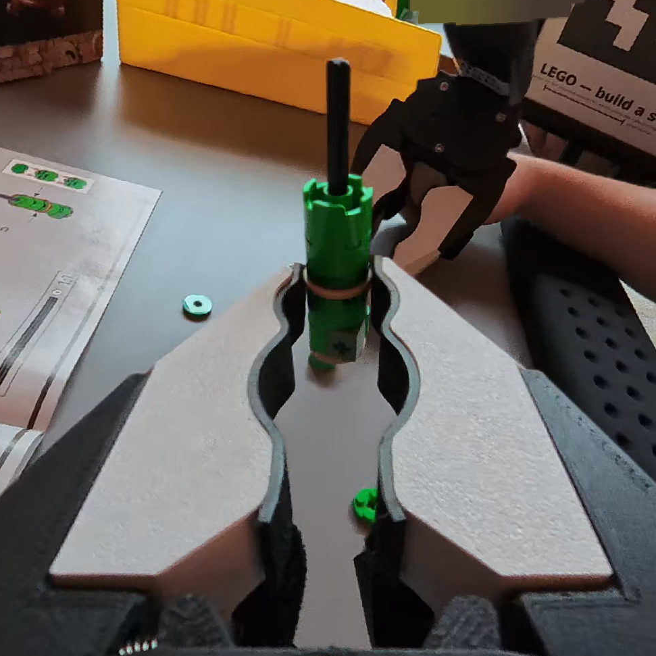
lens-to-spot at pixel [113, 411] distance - 9 centimetres
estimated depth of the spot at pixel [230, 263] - 34 centimetres
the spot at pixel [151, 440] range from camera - 8 centimetres
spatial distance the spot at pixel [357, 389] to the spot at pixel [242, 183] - 19 centimetres
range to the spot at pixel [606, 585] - 6 centimetres
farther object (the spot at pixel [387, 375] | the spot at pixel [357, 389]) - The spot at pixel [357, 389]
